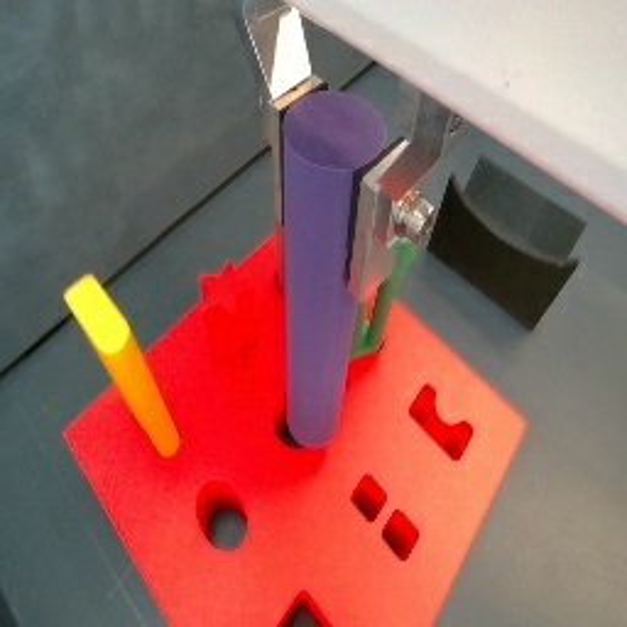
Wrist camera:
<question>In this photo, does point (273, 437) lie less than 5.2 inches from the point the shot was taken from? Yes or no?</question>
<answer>no</answer>
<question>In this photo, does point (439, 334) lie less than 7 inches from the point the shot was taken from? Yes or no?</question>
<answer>no</answer>
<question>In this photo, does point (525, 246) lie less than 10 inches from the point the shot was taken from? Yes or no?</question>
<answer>no</answer>
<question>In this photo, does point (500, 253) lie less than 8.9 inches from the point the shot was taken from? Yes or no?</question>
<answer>no</answer>
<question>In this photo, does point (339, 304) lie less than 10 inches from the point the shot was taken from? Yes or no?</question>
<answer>yes</answer>
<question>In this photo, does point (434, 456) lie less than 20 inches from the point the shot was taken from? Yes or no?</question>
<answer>yes</answer>
